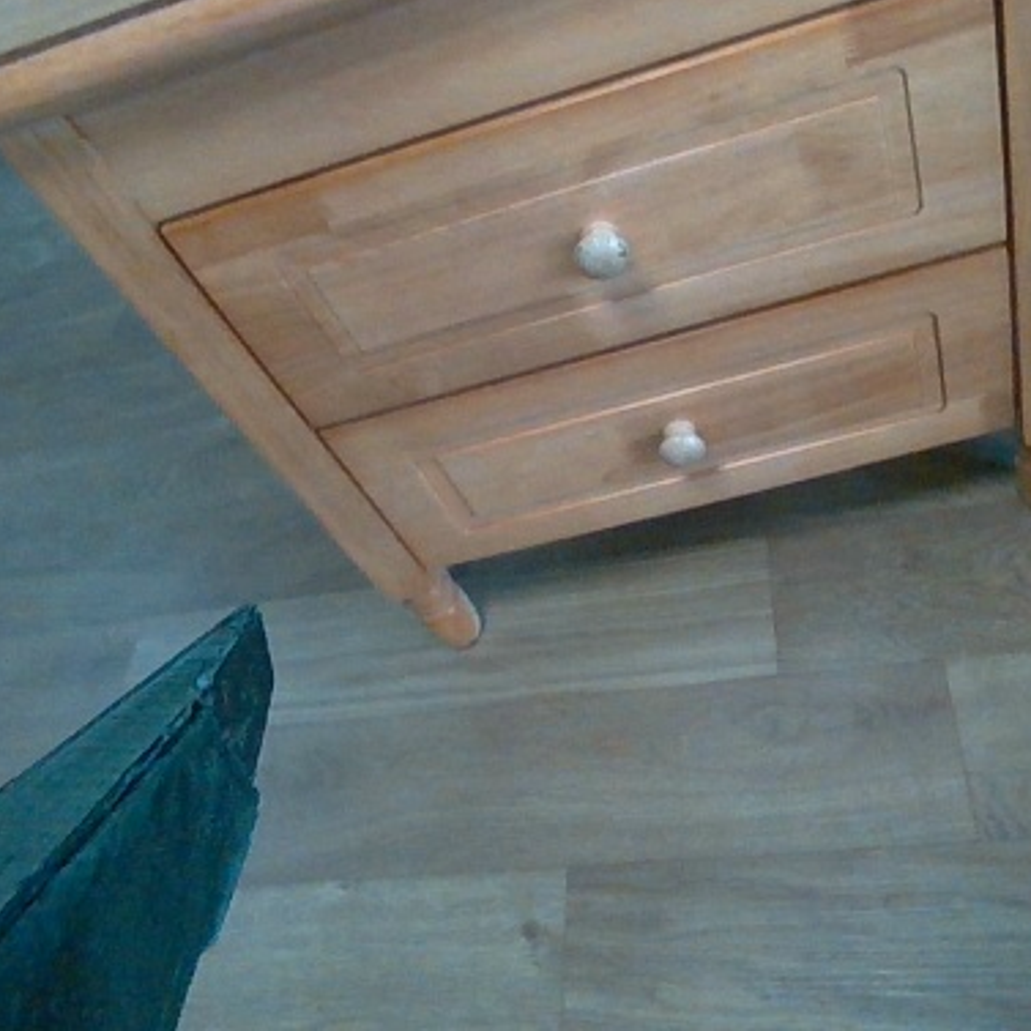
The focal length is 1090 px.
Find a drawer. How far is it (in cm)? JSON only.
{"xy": [884, 367], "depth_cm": 58.6}
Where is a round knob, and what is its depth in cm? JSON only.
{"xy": [605, 252], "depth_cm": 49.3}
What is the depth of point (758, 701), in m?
0.687
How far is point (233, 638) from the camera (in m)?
0.092
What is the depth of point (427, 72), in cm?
43.9
